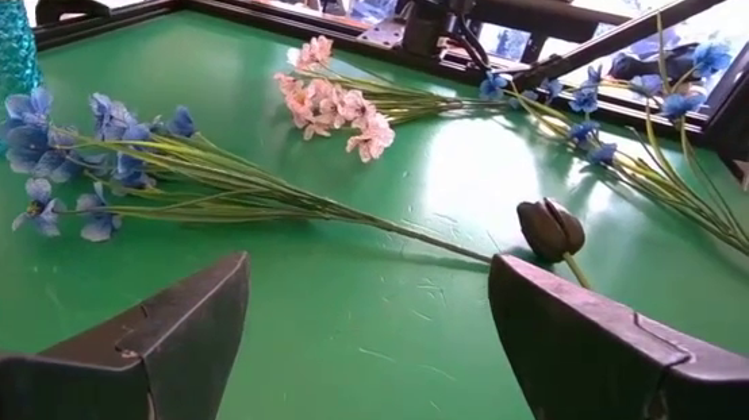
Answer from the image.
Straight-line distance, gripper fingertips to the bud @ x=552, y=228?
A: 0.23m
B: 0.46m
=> A
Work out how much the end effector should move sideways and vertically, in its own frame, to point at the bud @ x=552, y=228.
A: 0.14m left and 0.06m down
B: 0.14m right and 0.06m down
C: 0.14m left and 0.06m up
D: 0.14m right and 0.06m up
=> B
